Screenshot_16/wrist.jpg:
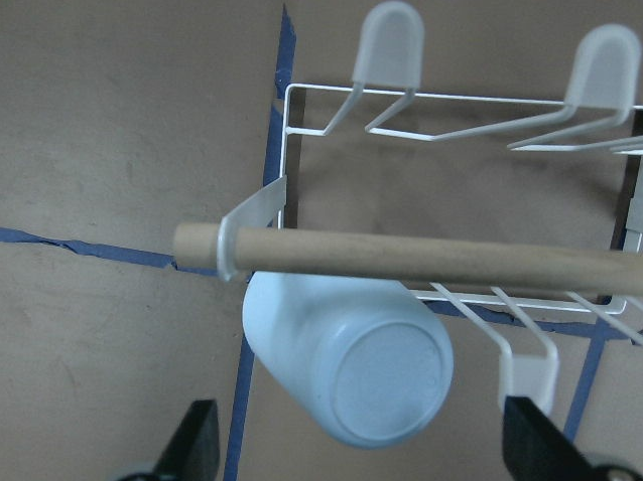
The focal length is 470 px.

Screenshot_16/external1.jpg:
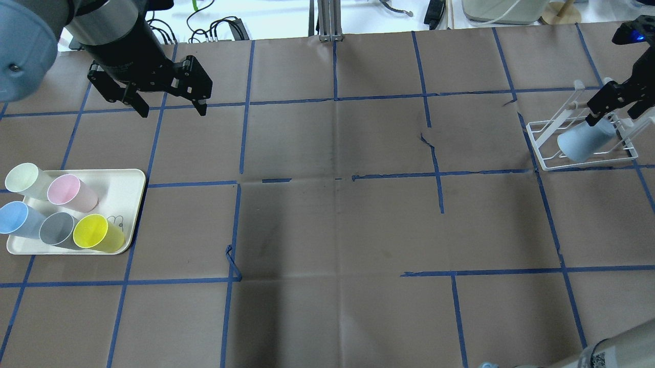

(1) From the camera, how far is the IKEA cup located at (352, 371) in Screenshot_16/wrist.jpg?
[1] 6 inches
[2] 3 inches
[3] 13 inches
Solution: 1
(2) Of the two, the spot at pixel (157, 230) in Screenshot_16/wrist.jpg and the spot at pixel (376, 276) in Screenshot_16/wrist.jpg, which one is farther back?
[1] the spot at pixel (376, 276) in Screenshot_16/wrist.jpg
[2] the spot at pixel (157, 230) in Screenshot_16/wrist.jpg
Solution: 2
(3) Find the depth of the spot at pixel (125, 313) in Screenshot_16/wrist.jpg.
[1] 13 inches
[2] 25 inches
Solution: 1
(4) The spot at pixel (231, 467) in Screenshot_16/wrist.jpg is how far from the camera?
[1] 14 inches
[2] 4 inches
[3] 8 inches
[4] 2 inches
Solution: 1
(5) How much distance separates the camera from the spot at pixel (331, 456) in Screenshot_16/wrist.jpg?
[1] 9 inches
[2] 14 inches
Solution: 2
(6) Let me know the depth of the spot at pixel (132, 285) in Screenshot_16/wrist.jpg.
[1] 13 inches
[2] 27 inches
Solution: 1
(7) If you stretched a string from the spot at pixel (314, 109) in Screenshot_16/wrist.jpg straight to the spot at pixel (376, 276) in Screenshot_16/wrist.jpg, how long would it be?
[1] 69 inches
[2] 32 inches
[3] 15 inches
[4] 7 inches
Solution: 4
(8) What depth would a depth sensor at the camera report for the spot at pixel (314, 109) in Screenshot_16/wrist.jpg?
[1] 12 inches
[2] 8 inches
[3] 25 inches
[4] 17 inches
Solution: 1
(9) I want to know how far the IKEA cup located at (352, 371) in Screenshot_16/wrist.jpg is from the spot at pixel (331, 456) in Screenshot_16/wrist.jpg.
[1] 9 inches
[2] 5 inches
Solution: 1
